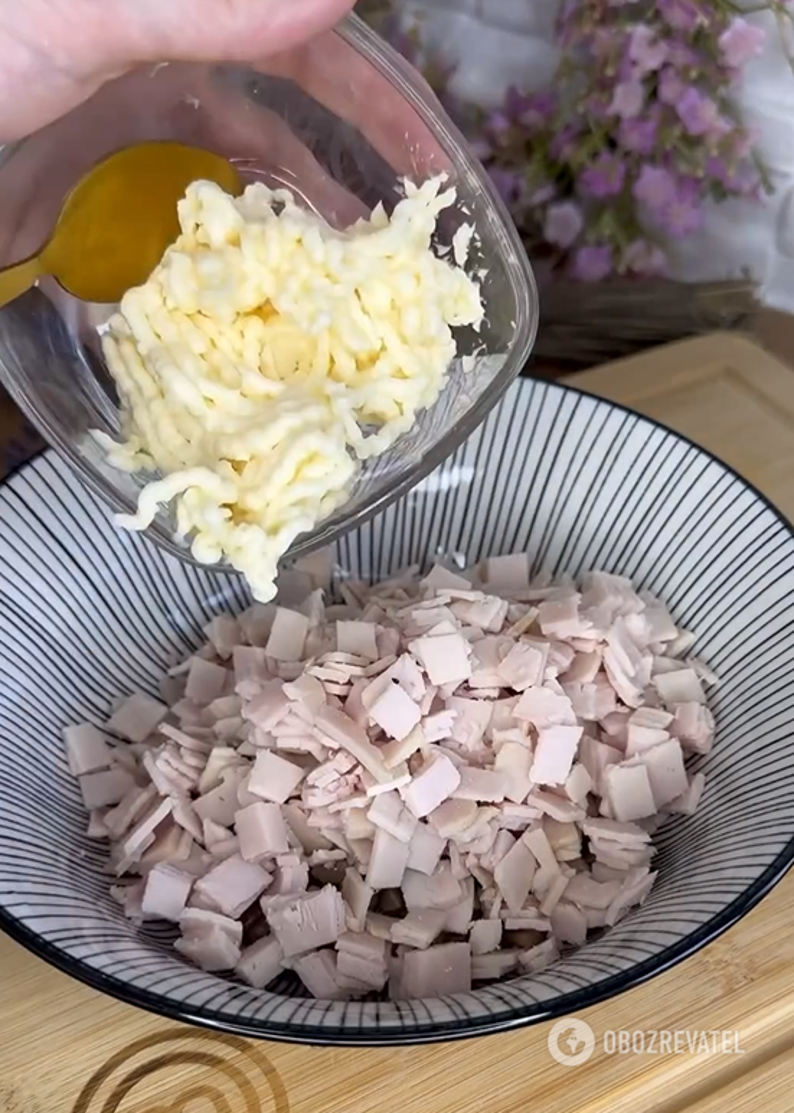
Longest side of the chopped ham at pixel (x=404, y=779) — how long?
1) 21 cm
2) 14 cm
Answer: 2)
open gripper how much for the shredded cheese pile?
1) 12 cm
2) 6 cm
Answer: 2)
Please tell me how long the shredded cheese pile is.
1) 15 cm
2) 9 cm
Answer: 2)
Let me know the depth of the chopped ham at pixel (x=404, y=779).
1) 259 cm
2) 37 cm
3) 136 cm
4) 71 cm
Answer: 2)
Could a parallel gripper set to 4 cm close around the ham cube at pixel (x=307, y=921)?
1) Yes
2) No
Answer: 1)
